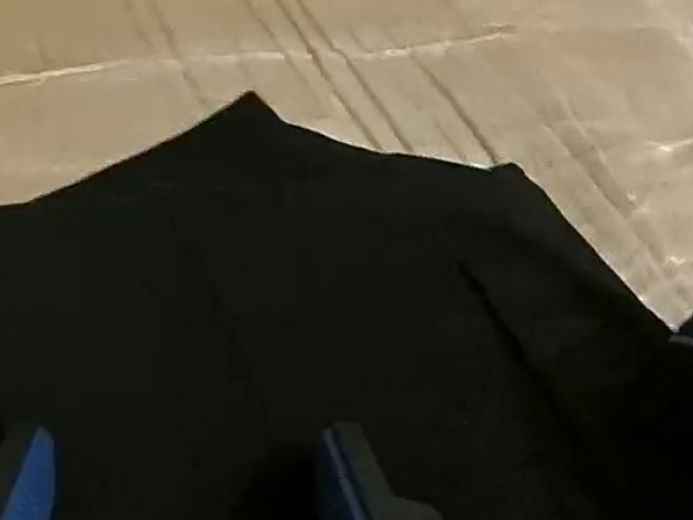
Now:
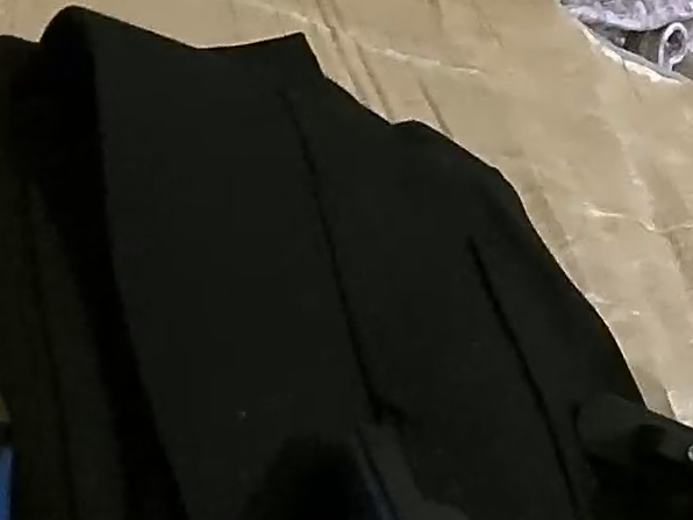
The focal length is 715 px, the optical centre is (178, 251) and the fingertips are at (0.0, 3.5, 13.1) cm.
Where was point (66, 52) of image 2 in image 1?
out of view
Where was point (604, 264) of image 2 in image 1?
[682, 211]
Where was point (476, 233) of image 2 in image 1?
[472, 257]
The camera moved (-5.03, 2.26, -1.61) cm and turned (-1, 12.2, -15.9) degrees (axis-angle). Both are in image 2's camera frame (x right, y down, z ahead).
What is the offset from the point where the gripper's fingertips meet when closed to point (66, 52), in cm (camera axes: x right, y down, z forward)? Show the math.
In image 1: out of view, so can't triangulate
Depth by eye: about 14.9 cm
Right of the camera: about -2.4 cm
Down from the camera: about -4.3 cm
From the fingertips = (right, down, depth) - fingertips = (-2.4, -4.3, 14.9) - (0.0, 3.5, 13.1) = (-2.4, -7.8, 1.8) cm
Is that point where the fingertips would close? no
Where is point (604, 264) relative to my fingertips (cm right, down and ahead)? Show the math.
In image 1: (682, 211)
Lens distortion: too large to triangulate
Depth by eye: about 29.4 cm
Right of the camera: about 20.0 cm
Down from the camera: about 0.6 cm
From the fingertips = (right, down, depth) - fingertips = (20.0, 0.6, 29.4) - (0.0, 3.5, 13.1) = (20.0, -2.9, 16.3) cm
Is that point where the fingertips would close? no
